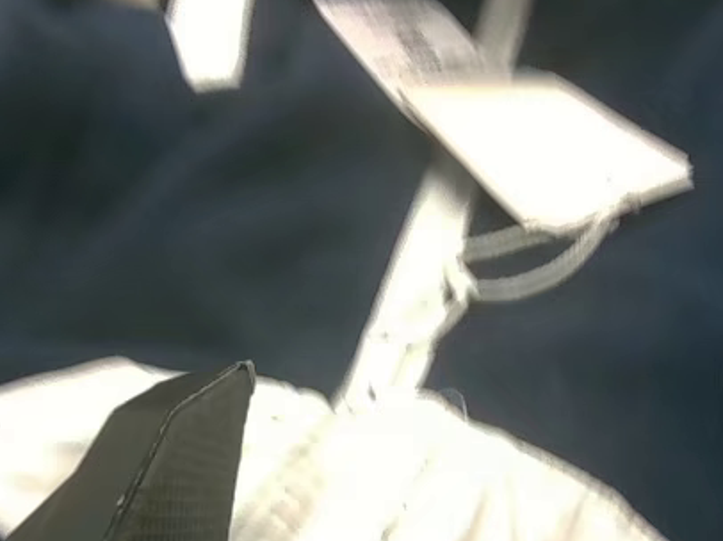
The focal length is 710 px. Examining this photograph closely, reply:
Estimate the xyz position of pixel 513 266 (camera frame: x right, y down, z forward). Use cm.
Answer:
(3.7, -0.1, 16.9)

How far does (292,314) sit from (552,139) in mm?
90

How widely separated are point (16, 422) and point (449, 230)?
10.5 cm

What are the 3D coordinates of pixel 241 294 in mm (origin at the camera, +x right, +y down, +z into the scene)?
(-27, 6, 162)

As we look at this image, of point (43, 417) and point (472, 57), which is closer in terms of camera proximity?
point (43, 417)

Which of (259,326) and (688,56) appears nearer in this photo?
(259,326)

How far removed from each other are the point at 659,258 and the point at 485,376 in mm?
55

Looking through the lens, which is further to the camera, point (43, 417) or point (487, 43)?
point (487, 43)

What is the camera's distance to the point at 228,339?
0.512 ft

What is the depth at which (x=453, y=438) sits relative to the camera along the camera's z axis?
0.453ft

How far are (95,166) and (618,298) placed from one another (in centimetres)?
13.1

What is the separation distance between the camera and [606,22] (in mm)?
228

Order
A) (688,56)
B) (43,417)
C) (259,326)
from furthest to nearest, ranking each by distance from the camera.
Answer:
(688,56) → (259,326) → (43,417)

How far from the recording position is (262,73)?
20.7 cm

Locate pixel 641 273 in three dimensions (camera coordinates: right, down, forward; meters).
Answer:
(0.067, 0.001, 0.165)

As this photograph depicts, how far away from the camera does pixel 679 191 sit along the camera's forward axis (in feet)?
0.595

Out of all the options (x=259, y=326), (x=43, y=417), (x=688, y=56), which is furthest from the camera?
(x=688, y=56)

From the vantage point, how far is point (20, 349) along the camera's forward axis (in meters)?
0.144

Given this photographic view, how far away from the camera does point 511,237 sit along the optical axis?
174mm

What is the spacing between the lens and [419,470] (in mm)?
131

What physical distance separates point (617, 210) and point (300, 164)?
8.2 cm

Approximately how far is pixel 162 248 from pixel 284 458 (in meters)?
0.065

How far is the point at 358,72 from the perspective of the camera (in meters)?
0.207
